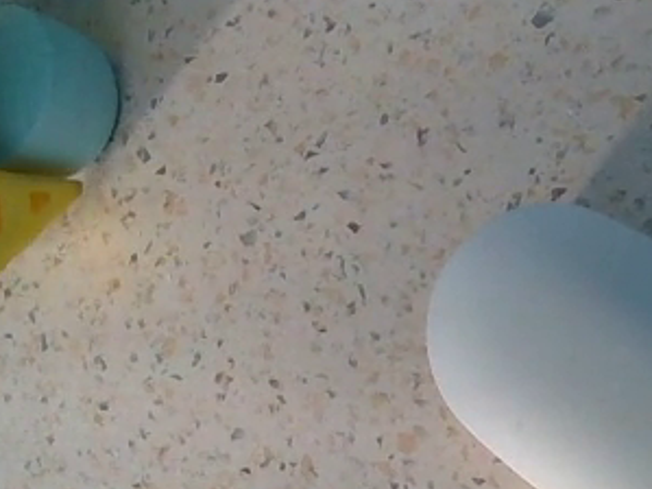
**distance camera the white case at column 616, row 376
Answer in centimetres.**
11.7 cm.

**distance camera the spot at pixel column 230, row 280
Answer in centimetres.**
19.5 cm.

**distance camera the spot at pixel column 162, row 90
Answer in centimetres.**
21.4 cm.

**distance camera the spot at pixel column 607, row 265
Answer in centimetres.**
12.1 cm.

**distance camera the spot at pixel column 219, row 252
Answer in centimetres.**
19.7 cm.

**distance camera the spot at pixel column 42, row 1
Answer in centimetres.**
24.5 cm.

